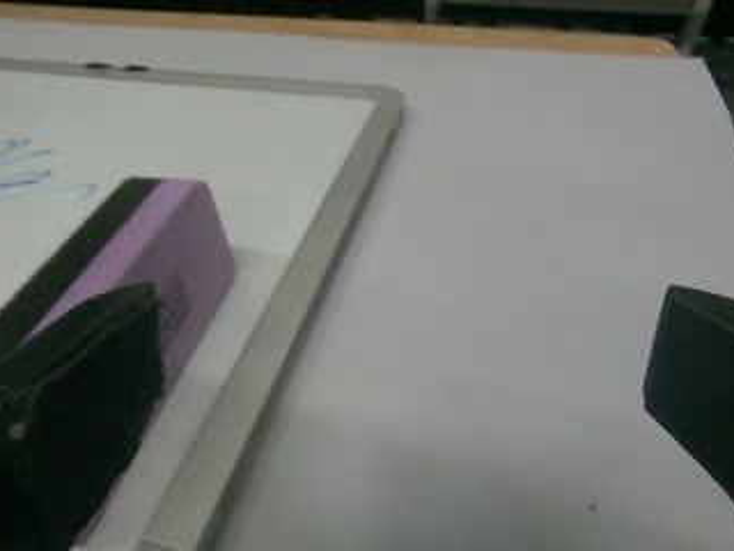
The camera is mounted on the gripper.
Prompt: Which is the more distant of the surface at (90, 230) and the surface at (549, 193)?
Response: surface at (549, 193)

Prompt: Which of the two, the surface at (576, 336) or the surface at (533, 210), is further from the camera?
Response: surface at (533, 210)

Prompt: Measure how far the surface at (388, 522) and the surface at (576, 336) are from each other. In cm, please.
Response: 9.7

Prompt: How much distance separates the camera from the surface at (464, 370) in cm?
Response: 17.9

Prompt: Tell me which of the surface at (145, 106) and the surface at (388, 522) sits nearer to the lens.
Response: surface at (388, 522)

